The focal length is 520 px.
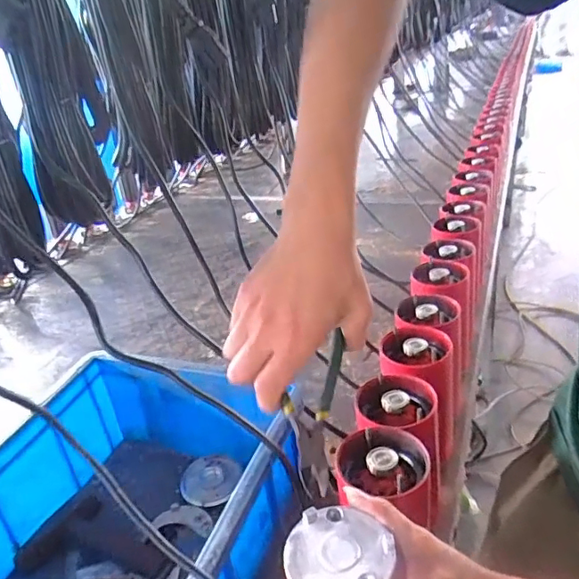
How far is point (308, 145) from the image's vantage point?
1.349 ft

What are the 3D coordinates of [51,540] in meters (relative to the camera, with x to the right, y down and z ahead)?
(-0.268, 0.282, 0.584)

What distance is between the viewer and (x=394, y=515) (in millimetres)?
378

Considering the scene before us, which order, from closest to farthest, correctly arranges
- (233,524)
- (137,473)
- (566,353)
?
(233,524) < (137,473) < (566,353)

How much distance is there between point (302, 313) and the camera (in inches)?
14.75

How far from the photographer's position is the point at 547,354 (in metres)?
2.148

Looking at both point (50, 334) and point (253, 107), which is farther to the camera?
point (50, 334)

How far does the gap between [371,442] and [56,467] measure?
36.4cm

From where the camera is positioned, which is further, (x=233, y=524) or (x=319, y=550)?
(x=233, y=524)

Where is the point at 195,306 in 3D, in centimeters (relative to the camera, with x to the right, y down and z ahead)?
(-19.4, 3.6, 107.0)

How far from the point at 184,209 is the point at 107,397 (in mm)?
1122

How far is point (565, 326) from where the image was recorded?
230.6 centimetres

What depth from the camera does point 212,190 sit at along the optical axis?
1.841 metres

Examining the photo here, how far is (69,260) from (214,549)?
1148 mm

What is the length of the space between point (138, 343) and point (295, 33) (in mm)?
630

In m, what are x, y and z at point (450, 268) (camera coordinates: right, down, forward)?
(0.227, -0.030, 0.733)

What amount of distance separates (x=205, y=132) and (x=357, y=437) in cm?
50.1

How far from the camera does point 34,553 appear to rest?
57.2 cm

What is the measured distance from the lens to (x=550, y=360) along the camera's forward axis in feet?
6.951

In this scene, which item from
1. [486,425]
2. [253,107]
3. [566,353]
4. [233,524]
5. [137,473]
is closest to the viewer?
[233,524]

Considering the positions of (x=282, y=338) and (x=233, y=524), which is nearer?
(x=282, y=338)

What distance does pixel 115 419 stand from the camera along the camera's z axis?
705 millimetres

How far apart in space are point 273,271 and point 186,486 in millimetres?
362
